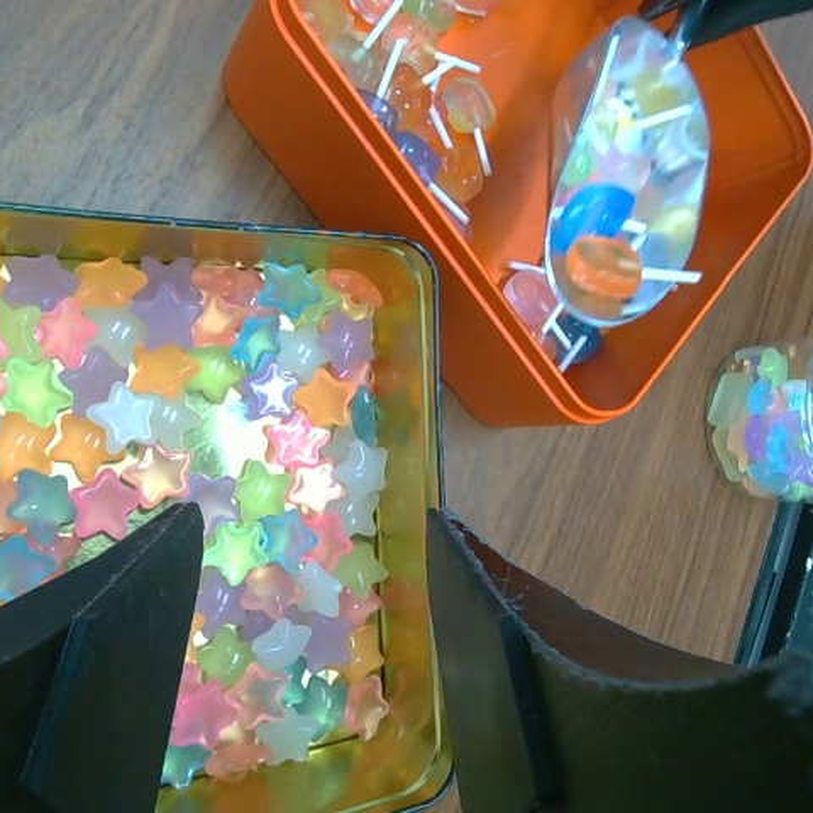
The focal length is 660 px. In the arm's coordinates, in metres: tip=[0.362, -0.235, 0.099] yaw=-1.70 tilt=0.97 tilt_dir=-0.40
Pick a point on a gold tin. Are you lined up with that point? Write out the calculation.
Gold tin: pixel (393, 771)
Going straight down, the gripper lands at: (238, 502)
Gap right in the picture ≈ 0.048 m
Gap up in the picture ≈ -0.087 m
Picture right, in the arm's axes = (cos(yaw), sin(yaw)) = (cos(-1.70), sin(-1.70)) = (-0.129, -0.992)
Picture up, in the arm's axes = (-sin(yaw), cos(yaw)) = (0.992, -0.129)
Move = gap right · picture right + gap up · picture up = 0.048 · (-0.129, -0.992) + (-0.087) · (0.992, -0.129) = (-0.092, -0.036) m
Target = tip + move = (0.362, -0.235) + (-0.092, -0.036) = (0.270, -0.271) m
Length of the move = √((-0.092)² + (-0.036)²) = 0.099 m
Lined up (within 0.02 m)? 0.099 ≥ 0.02, so no
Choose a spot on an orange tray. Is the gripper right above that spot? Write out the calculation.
Orange tray: pixel (288, 92)
Going straight down, the gripper lands at: (238, 502)
Gap right in the picture ≈ 0.006 m
Gap up in the picture ≈ 0.127 m
Picture right, in the arm's axes = (cos(yaw), sin(yaw)) = (cos(-1.70), sin(-1.70)) = (-0.129, -0.992)
Picture up, in the arm's axes = (-sin(yaw), cos(yaw)) = (0.992, -0.129)
Move = gap right · picture right + gap up · picture up = 0.006 · (-0.129, -0.992) + 0.127 · (0.992, -0.129) = (0.125, -0.022) m
Target = tip + move = (0.362, -0.235) + (0.125, -0.022) = (0.487, -0.257) m
Length of the move = √(0.125² + (-0.022)²) = 0.127 m
Lined up (within 0.02 m)? 0.127 ≥ 0.02, so no
